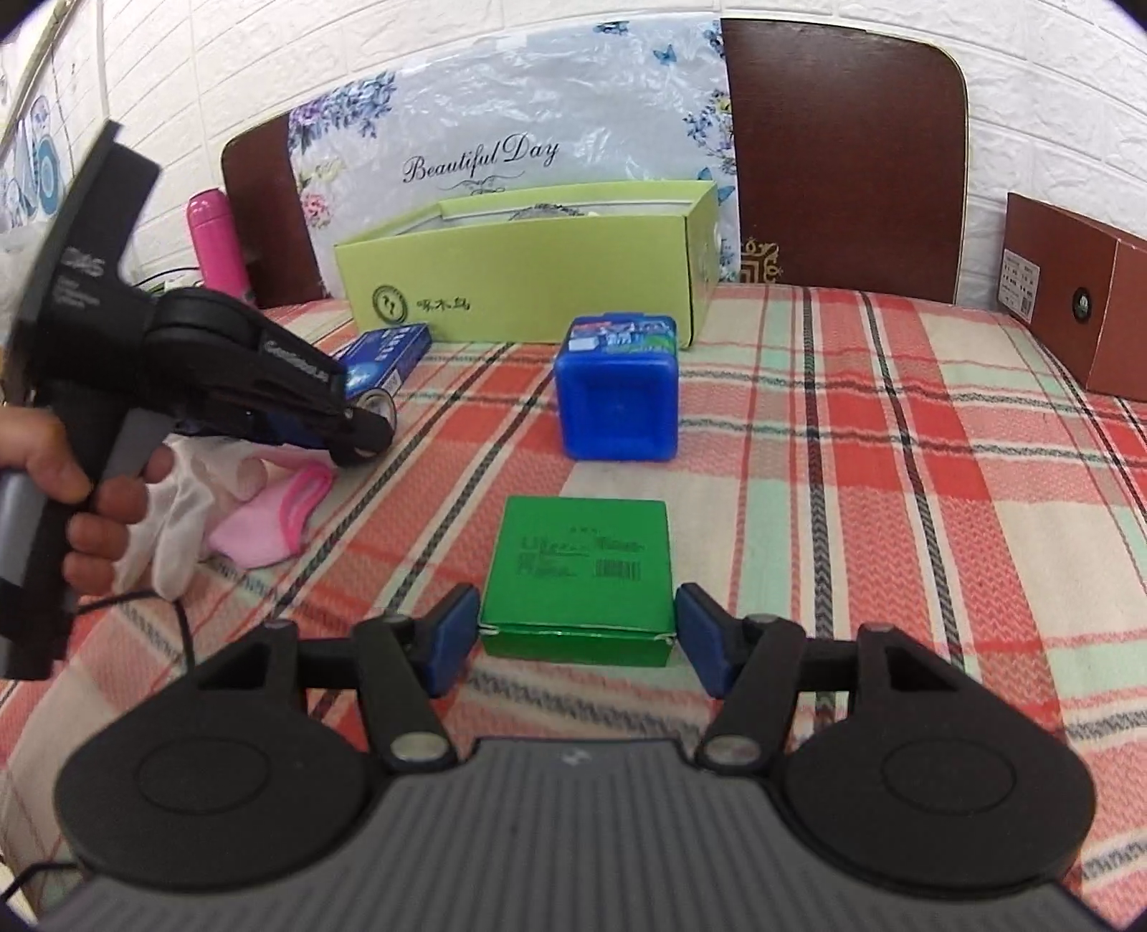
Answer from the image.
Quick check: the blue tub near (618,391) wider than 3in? No.
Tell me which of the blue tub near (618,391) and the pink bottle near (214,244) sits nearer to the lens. The blue tub is closest.
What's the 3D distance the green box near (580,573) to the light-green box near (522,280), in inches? About 9.9in.
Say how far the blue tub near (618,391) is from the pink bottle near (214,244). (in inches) I get 24.5in.
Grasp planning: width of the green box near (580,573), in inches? Looks like 1.9in.
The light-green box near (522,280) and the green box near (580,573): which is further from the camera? The light-green box is farther.
